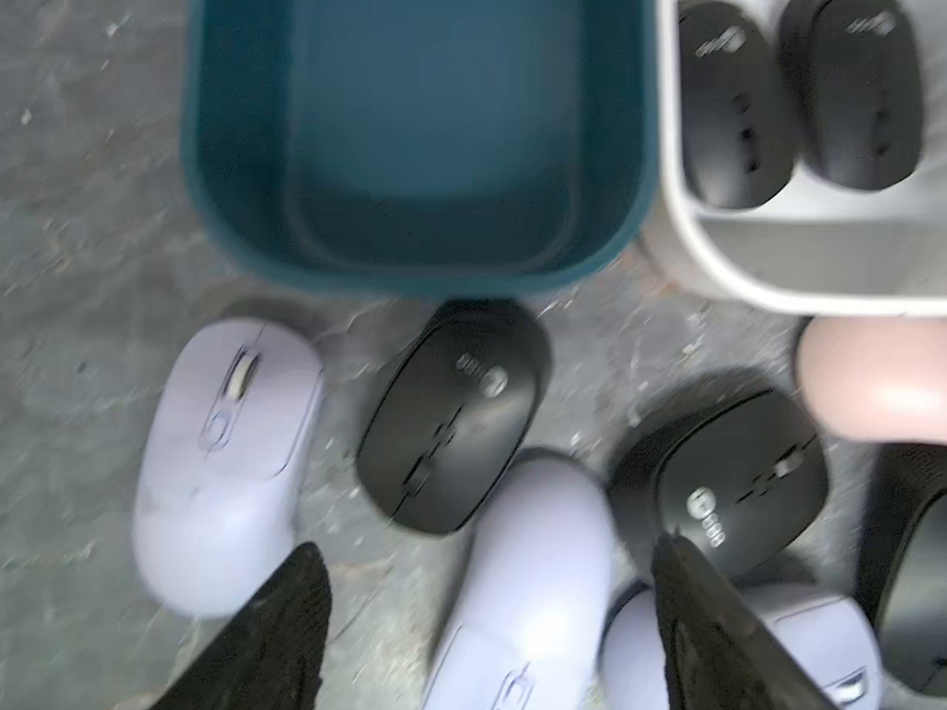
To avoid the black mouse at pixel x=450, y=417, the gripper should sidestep right.
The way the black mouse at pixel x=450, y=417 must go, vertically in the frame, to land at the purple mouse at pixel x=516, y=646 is down.
